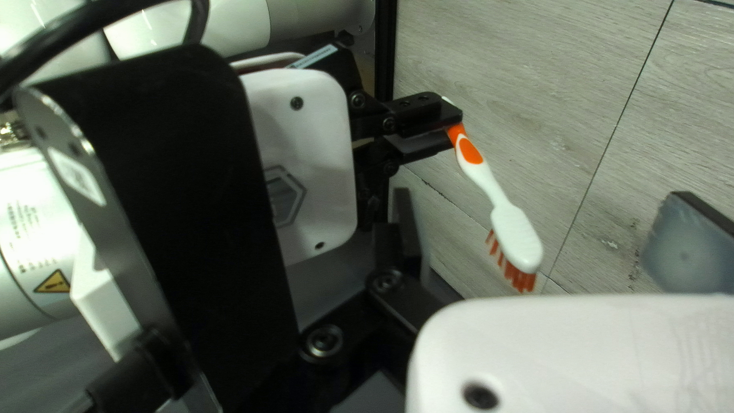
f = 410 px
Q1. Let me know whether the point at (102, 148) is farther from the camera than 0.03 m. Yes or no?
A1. Yes

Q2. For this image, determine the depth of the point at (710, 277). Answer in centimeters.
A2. ~12.1 cm

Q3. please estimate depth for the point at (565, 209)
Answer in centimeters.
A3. ~42.8 cm

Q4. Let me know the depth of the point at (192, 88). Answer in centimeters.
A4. ~8.7 cm

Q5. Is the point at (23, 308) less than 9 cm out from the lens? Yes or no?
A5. No

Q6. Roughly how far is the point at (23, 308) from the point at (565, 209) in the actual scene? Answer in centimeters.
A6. ~43.5 cm

